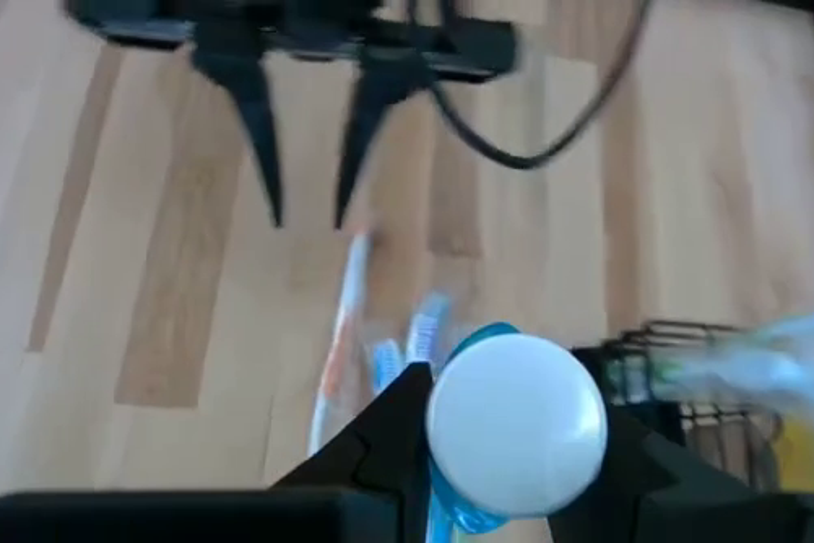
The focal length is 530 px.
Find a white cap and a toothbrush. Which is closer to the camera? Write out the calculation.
White cap: at (517, 428), depth ≈ 6.7 cm
Toothbrush: at (351, 301), depth ≈ 34.2 cm
Depths: 6.7 < 34.2
Closer to the camera: white cap
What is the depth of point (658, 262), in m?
0.39
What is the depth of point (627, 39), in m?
0.45
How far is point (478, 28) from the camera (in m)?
0.22
